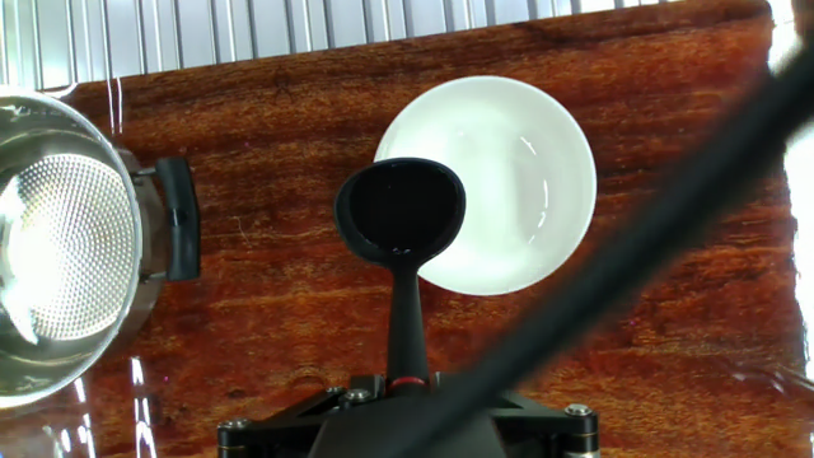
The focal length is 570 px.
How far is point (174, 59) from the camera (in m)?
0.603
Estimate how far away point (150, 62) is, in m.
0.606
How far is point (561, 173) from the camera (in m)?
0.501
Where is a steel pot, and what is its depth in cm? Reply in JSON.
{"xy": [94, 242], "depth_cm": 59.1}
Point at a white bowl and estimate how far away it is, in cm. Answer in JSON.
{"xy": [485, 125], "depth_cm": 53.2}
